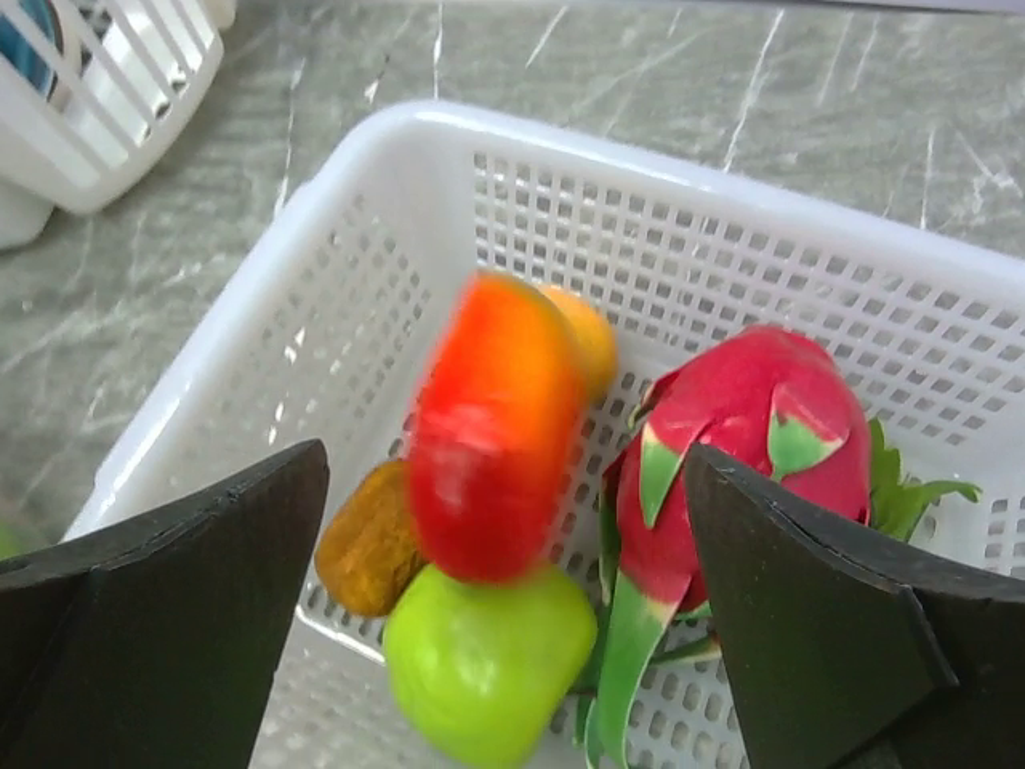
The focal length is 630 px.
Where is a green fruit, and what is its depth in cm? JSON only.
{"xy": [481, 657], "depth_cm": 20.6}
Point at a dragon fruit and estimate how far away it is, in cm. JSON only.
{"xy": [737, 417], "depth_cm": 21.8}
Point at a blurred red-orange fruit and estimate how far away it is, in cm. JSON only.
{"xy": [494, 423], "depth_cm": 18.5}
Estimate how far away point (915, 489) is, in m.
0.266
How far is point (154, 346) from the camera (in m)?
0.360
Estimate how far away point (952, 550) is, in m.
0.280
